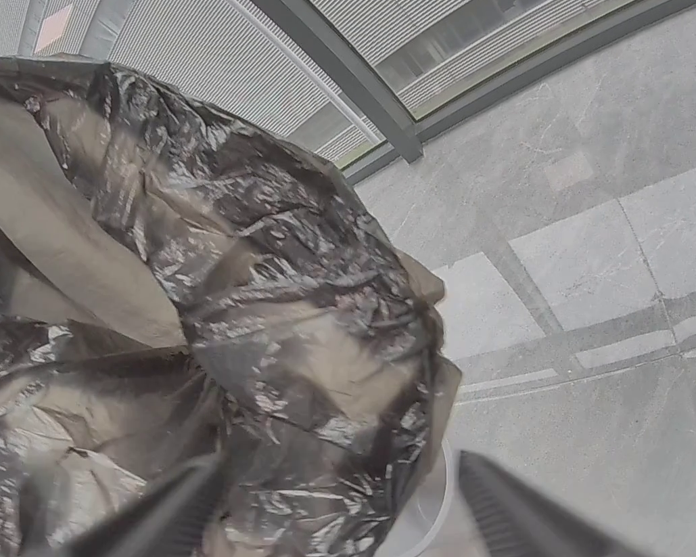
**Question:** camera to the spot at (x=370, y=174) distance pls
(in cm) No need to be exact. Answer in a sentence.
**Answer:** The spot at (x=370, y=174) is at a depth of 135 cm.

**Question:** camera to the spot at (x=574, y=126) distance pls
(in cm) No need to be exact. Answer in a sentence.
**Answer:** The spot at (x=574, y=126) is at a depth of 76 cm.

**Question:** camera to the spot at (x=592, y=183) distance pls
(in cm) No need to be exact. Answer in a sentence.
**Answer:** The spot at (x=592, y=183) is at a depth of 66 cm.

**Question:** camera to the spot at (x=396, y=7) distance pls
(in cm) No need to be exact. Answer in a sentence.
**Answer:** The spot at (x=396, y=7) is at a depth of 89 cm.

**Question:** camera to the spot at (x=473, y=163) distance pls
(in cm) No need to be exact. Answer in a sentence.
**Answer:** The spot at (x=473, y=163) is at a depth of 97 cm.

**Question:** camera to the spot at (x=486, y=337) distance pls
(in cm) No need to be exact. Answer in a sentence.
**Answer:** The spot at (x=486, y=337) is at a depth of 68 cm.

